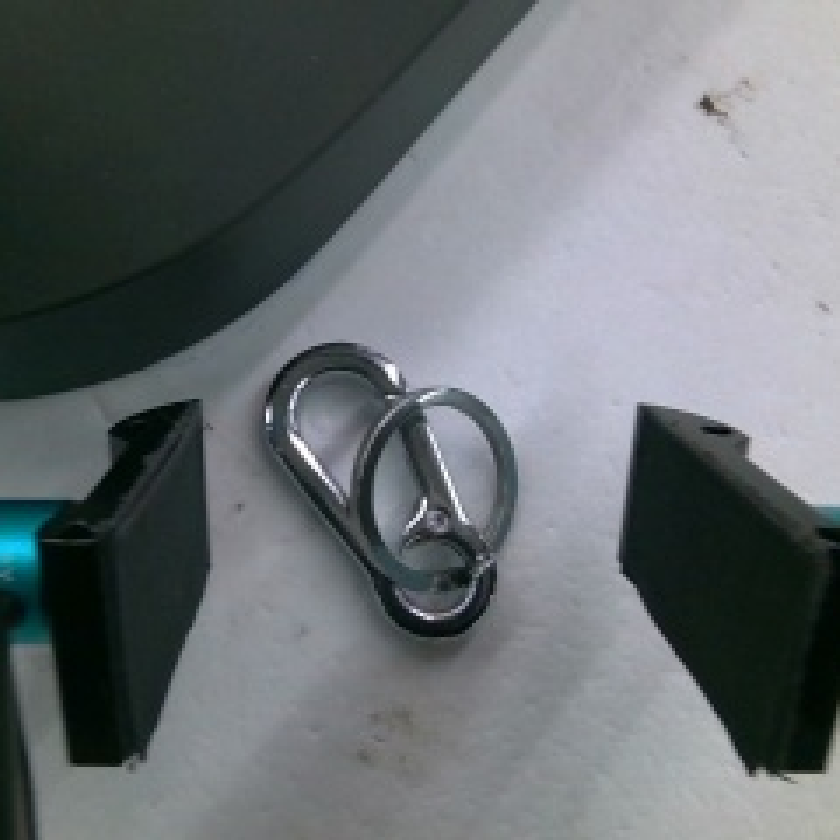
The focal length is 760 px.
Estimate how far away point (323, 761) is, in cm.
11.0
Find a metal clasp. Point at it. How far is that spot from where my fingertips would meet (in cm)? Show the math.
Where the fingertips would meet: pixel (408, 470), depth ≈ 11.4 cm
Metal clasp: pixel (442, 526), depth ≈ 11.5 cm
Forward = object depth - fingertip depth = 11.5 - 11.4 = 0.1 cm
Right of the fingertips ≈ 0.5 cm
Down from the fingertips ≈ 0.9 cm
Distance = √(forward² + right² + down²) = √(0.1² + 0.5² + 0.9²) = 1.0 cm
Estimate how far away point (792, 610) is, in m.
0.065
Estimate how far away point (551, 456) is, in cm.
12.4
